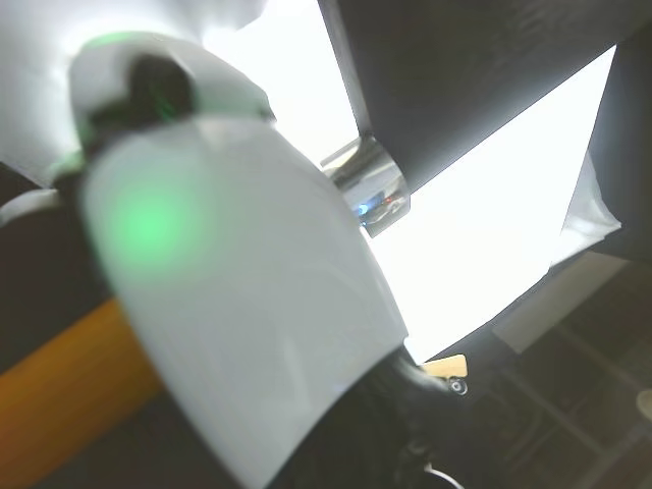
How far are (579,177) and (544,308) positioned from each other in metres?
1.577

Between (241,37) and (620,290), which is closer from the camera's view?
(241,37)

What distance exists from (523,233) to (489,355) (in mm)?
1672

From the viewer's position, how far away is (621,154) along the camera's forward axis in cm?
50.1

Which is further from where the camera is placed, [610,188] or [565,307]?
[565,307]

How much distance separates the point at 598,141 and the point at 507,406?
1.813 metres

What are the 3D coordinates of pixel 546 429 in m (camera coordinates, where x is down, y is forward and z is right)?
(0.848, 1.799, 1.134)

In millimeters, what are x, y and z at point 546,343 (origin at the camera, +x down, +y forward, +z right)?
(406, 1940, 1213)

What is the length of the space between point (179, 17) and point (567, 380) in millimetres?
2259

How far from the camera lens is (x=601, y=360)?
1799 millimetres

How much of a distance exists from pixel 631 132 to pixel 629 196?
0.147 metres

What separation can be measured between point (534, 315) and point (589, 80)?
176.5 centimetres

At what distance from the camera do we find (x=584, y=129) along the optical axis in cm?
44.3

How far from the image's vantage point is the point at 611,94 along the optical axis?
424 millimetres

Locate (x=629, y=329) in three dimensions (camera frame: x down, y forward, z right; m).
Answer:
(0.301, 1.785, 1.580)

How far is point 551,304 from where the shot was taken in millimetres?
1863

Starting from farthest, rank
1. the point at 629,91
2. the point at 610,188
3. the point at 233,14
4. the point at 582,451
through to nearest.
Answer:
1. the point at 582,451
2. the point at 610,188
3. the point at 629,91
4. the point at 233,14

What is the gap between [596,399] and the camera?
1.752 m

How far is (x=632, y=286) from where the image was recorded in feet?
5.983

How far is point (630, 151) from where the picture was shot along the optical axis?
494 millimetres

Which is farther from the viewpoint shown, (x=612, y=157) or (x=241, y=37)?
(x=612, y=157)

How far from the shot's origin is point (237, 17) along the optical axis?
0.654 ft

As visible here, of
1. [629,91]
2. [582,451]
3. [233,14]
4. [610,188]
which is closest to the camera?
[233,14]
